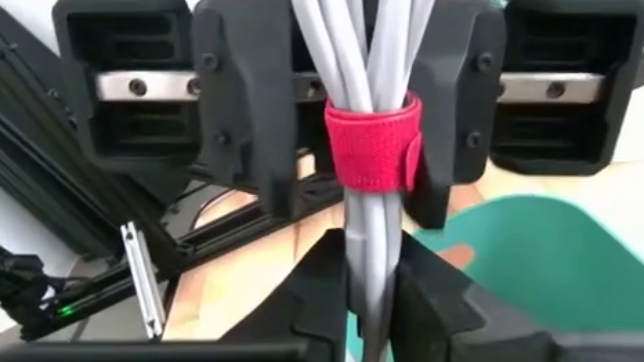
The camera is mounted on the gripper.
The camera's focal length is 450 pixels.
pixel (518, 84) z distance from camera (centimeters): 12.0
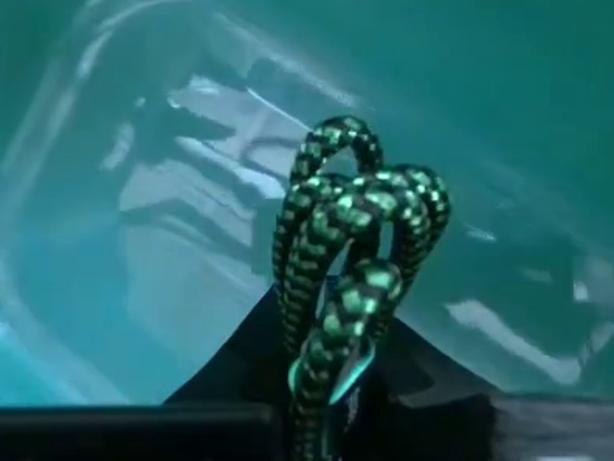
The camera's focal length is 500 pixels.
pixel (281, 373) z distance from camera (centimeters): 6.6
